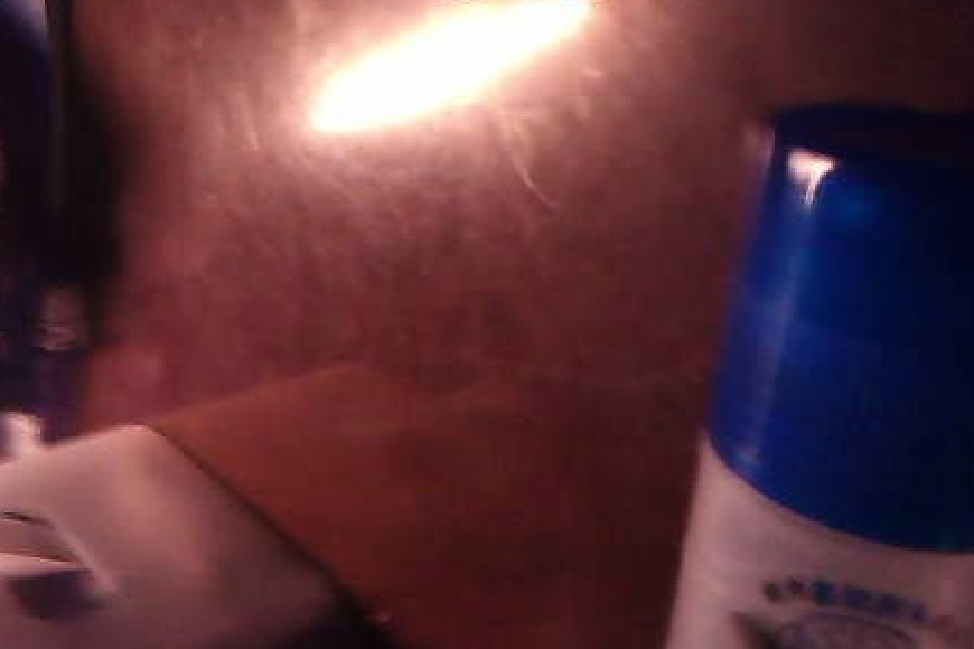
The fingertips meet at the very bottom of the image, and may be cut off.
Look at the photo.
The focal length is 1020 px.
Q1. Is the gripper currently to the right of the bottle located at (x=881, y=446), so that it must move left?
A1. No

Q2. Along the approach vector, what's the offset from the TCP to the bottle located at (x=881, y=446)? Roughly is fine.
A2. 2 cm

